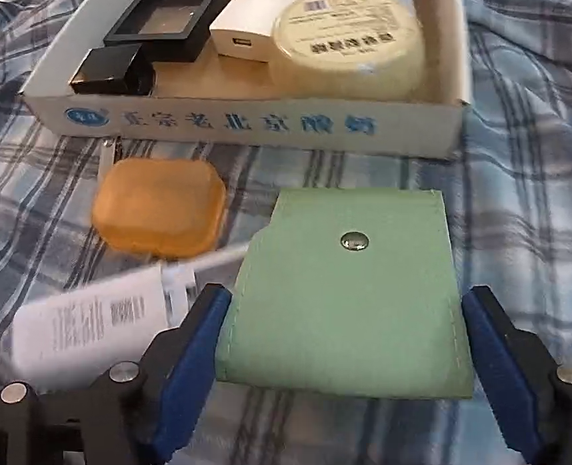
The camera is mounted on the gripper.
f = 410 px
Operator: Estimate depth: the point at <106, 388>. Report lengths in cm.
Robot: 7.6 cm
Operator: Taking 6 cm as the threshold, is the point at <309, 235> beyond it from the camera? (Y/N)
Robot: Y
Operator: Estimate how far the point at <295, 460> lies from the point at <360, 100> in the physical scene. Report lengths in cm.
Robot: 13.7 cm
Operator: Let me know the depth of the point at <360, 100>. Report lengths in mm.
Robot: 152 mm
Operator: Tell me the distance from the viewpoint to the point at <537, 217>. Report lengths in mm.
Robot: 155 mm
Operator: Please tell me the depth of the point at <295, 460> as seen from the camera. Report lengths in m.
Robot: 0.130 m
